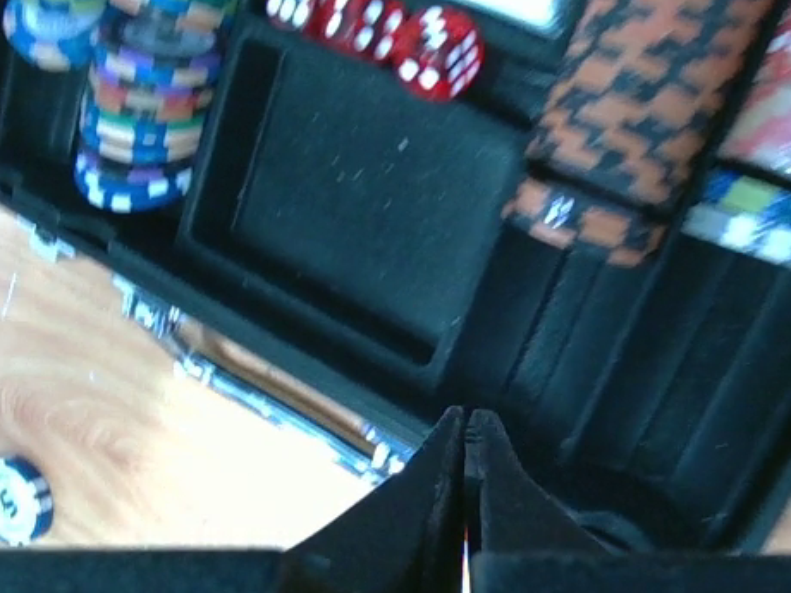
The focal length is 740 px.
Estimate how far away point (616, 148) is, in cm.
16.9
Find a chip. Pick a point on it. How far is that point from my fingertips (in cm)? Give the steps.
Where the fingertips would meet: pixel (472, 428), depth ≈ 14.9 cm
Chip: pixel (121, 188), depth ≈ 23.0 cm
Ahead = object depth − fingertip depth = 23.0 − 14.9 = 8.1 cm
Right of the fingertips ≈ -11.3 cm
Down from the fingertips ≈ -6.4 cm
Distance = √(ahead² + right² + down²) = √(8.1² + (-11.3)² + (-6.4)²) = 15.3 cm
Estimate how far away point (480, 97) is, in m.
0.213
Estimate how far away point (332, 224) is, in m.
0.244
